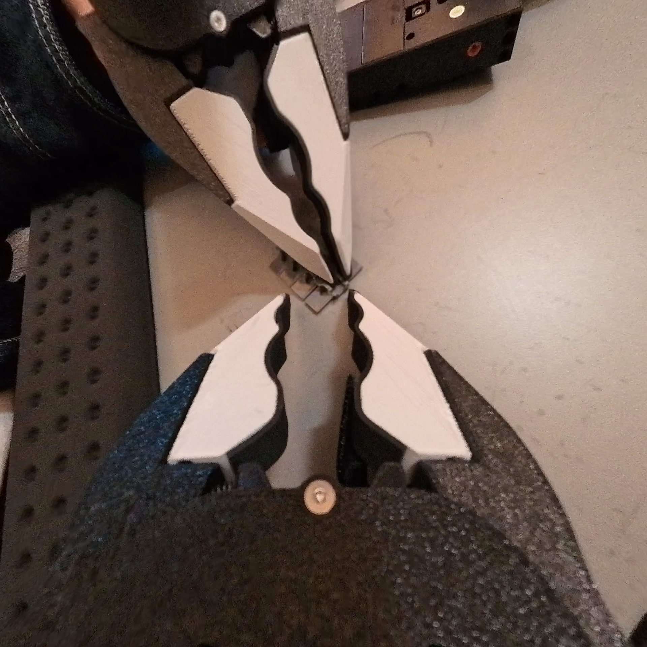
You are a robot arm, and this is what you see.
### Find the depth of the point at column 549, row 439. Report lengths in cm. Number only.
11.6

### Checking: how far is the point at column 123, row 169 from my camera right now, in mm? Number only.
225

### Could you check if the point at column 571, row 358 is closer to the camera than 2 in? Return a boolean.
false

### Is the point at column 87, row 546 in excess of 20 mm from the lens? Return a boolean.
true

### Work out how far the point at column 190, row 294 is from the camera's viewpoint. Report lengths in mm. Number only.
187

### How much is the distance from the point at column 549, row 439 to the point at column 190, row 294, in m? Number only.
0.213

